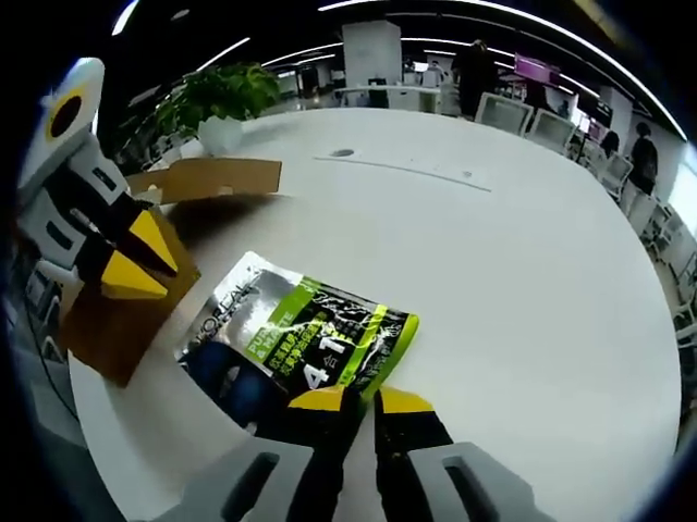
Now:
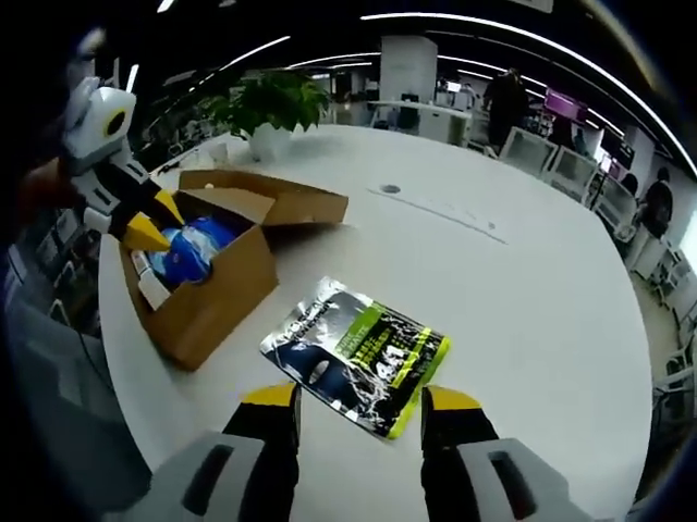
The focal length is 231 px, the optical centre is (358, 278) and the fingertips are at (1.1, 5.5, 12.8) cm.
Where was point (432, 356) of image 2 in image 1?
[391, 347]
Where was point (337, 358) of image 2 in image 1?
[249, 361]
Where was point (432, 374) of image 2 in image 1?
[393, 368]
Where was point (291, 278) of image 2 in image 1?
[214, 267]
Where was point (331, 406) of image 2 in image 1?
[245, 428]
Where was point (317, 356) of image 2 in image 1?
[228, 360]
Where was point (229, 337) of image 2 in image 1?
[151, 345]
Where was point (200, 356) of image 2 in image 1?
[126, 370]
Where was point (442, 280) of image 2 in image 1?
[404, 238]
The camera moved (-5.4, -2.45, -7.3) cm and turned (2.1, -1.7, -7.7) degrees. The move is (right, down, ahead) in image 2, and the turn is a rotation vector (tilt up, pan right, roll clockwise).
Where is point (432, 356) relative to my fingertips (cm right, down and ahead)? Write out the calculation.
Same point in image 1: (391, 347)
Lens distortion: too large to triangulate
Depth by eye ≈ 20.6 cm
Right of the camera ≈ 7.1 cm
Down from the camera ≈ 7.5 cm
Offset = (right, down, depth) − fingertips = (7.1, 7.5, 20.6) − (1.1, 5.5, 12.8) = (6.0, 2.0, 7.8) cm
Between the fingers? no
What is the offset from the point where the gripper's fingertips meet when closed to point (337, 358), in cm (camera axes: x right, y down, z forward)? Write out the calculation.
Same point in image 1: (249, 361)
Lens distortion: too large to triangulate
Depth by eye ≈ 20.7 cm
Right of the camera ≈ -2.0 cm
Down from the camera ≈ 7.5 cm
Offset = (right, down, depth) − fingertips = (-2.0, 7.5, 20.7) − (1.1, 5.5, 12.8) = (-3.1, 2.0, 7.9) cm
Between the fingers? no
